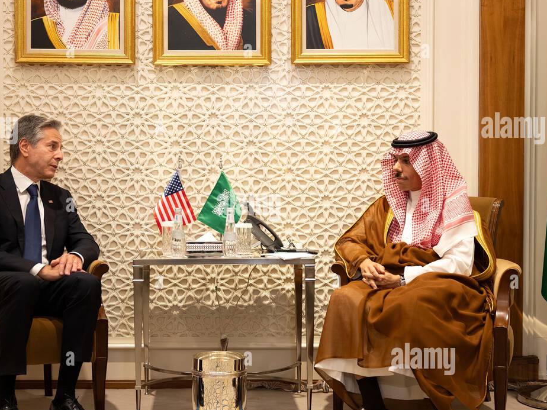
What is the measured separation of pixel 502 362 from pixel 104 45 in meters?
2.71

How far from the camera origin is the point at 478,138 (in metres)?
4.09

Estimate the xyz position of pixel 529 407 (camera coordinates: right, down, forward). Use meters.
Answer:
(1.34, 1.06, 3.70)

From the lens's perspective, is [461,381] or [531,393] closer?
[461,381]

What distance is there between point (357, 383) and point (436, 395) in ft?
1.35

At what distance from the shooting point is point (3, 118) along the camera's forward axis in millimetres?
3990

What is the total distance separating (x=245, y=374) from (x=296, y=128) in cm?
150

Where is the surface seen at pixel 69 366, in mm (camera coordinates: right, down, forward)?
(-932, 738, 3159)

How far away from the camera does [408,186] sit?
3525 millimetres

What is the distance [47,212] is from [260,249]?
117 centimetres

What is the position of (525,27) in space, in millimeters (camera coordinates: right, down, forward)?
(1440, -1012, 4117)

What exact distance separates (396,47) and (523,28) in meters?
0.72

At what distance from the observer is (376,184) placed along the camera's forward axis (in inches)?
162

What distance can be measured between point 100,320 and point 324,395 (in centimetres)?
138

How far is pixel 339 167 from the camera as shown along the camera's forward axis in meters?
4.12

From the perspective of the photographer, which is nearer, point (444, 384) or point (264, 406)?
point (444, 384)

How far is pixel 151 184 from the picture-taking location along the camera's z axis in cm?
406

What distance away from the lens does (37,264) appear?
129 inches

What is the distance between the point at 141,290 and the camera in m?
3.41

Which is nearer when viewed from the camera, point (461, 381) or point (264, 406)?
point (461, 381)

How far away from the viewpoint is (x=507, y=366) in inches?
125
